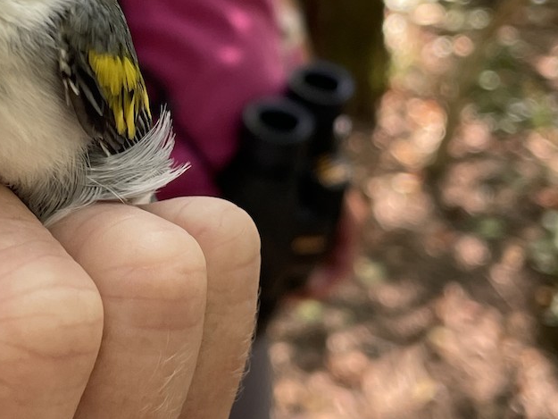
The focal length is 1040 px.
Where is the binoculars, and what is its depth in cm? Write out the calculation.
Position in the image: (292, 174)
Endpoints: (262, 324), (312, 63)
Size in pixels = sqrt((312 - 262)^2 + (324 - 63)^2) = 266 px
Physical size: about 13.8 cm
Distance from the camera = focal length * physical size / size in pixels = 1040 * 13.8 / 266 = 54.0 cm
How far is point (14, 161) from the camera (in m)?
0.335
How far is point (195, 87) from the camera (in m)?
0.507
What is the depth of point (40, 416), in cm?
29.5
